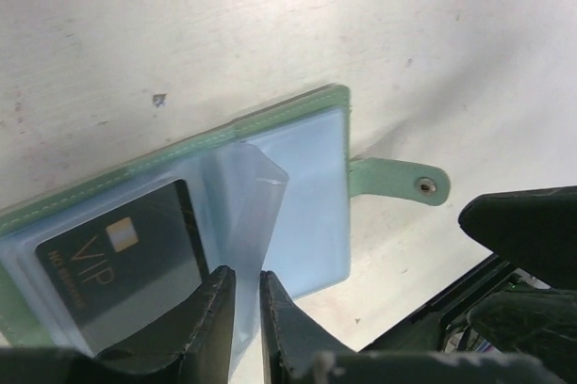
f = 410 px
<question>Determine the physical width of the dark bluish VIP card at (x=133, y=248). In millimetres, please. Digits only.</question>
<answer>52</answer>
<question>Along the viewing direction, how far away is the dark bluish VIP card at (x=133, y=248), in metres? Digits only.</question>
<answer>0.143</answer>
